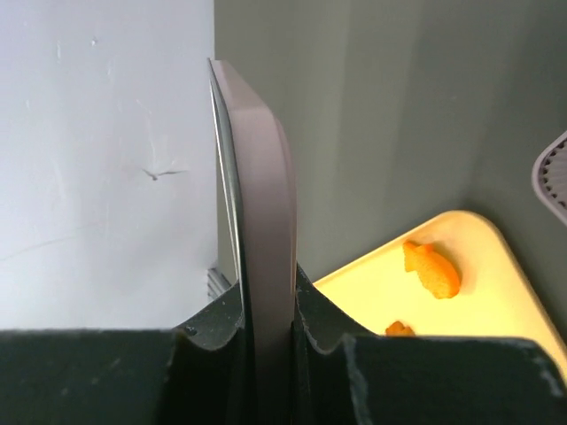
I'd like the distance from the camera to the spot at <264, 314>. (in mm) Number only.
78
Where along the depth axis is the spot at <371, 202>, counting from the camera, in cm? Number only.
36.0
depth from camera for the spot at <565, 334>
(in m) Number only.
0.229
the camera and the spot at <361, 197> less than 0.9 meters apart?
yes
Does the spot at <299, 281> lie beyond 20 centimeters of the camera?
no
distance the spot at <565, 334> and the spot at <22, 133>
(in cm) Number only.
76.6
